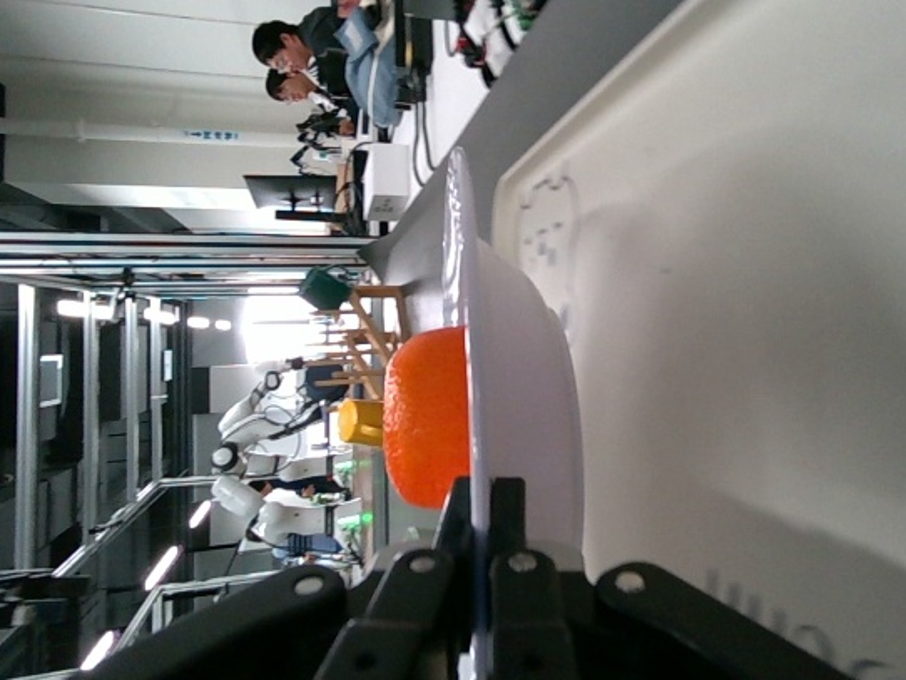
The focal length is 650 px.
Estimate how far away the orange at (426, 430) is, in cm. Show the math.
Real span ≈ 5.7 cm
Endpoints: (426, 331), (426, 507)
Span in pixels = 507 - 331 = 176 px
Depth = focal length × real span / span in pixels = 650 × 5.7 / 176 = 21.1 cm
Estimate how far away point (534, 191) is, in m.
0.395
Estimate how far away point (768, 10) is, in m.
0.184
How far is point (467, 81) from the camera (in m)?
0.663
